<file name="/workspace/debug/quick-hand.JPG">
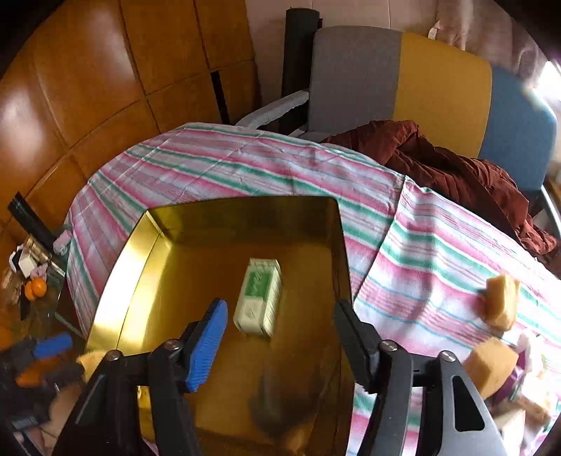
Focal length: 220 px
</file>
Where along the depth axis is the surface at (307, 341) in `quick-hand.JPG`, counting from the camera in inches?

about 7.7 inches

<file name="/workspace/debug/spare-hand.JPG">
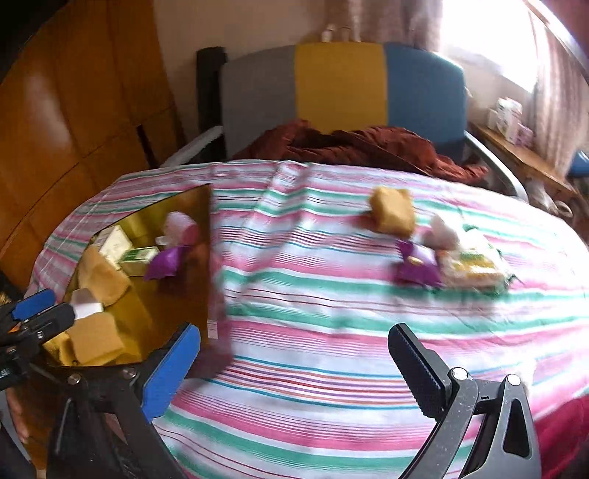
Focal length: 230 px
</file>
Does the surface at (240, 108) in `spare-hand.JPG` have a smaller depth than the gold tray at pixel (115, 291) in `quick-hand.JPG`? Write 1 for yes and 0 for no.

0

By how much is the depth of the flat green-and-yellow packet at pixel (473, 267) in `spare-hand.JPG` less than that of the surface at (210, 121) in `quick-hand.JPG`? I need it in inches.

29.9 inches

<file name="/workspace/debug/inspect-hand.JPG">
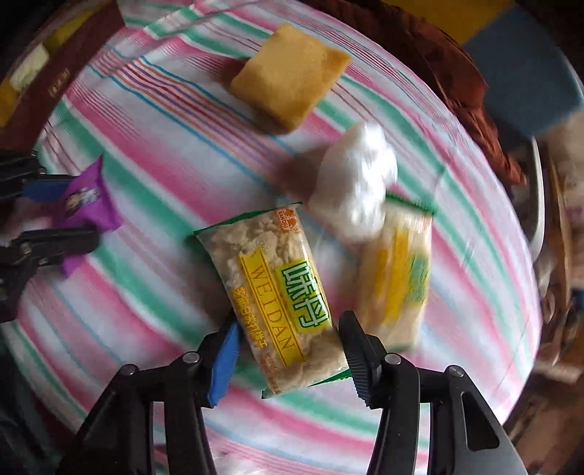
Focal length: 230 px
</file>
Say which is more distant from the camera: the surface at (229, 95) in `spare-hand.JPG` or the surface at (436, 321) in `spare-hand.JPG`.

the surface at (229, 95) in `spare-hand.JPG`

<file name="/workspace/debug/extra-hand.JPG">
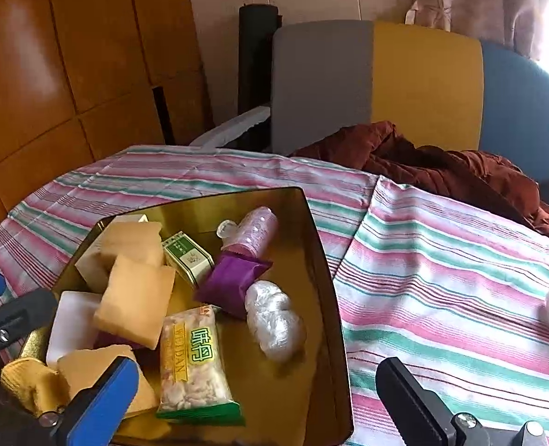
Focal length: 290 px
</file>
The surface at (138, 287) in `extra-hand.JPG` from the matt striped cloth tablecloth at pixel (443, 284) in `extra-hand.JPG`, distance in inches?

about 11.5 inches

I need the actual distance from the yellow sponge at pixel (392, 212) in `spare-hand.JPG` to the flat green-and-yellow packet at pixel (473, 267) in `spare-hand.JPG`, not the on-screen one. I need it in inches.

about 5.0 inches

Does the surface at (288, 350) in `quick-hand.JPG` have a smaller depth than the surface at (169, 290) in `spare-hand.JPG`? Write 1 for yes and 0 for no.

1

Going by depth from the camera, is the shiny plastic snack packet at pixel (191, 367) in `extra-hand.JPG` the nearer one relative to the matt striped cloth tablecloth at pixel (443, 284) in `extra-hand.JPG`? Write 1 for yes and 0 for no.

1

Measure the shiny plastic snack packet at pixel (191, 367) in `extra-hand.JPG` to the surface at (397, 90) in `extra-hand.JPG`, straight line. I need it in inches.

about 37.1 inches

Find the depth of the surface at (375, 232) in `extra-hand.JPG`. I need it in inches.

about 13.6 inches

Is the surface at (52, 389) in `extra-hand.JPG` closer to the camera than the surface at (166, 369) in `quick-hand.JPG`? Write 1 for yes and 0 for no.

0

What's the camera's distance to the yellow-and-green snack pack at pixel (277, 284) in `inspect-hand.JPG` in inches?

about 4.1 inches

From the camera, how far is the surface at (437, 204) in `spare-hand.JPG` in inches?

about 12.8 inches

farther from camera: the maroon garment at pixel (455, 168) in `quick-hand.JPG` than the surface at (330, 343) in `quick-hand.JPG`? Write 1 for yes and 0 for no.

1

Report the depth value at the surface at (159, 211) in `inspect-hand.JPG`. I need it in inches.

about 4.6 inches

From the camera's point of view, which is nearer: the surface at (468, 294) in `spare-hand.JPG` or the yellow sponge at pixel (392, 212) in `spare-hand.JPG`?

the surface at (468, 294) in `spare-hand.JPG`

